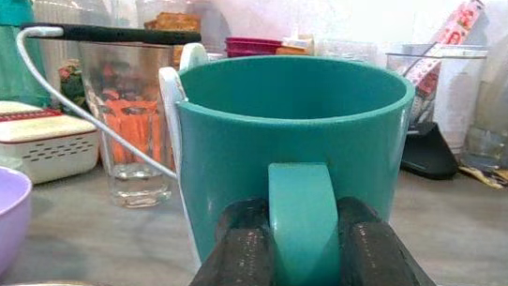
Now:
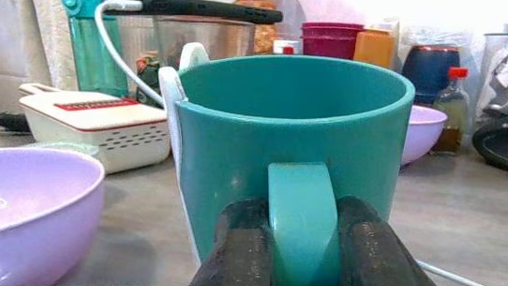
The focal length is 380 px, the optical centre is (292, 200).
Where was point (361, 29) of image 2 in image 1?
[280, 45]
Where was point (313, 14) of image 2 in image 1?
[236, 29]
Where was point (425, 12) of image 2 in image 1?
[336, 31]
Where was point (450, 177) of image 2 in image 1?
hidden
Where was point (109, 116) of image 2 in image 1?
[31, 128]
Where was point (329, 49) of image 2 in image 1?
hidden
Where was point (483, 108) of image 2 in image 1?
hidden
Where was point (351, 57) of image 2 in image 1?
hidden
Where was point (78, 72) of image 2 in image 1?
out of view
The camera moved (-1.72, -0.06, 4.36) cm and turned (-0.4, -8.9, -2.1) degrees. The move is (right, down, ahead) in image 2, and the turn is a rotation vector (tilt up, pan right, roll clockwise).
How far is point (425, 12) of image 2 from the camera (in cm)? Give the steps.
Same point in image 1: (336, 31)
Lens distortion: small
Without the rotation = (336, 31) rotated by (0.4, 8.9, 2.1) degrees = (404, 25)
Parallax in x = 404 - 425 = -21 px
Pixels from centre = 404 - 292 = 112 px
Depth = (focal length · move right - pixels from centre · move ahead) / parallax = (380 · (-1.72) - 112 · 4.36) / (-21) = (-653.6 - 488.32) / (-21) = -1141.92 / (-21) = 54.4 cm
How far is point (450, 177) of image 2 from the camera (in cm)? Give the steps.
Same point in image 1: hidden, so can't triangulate
Depth by eye ≈ 43.4 cm
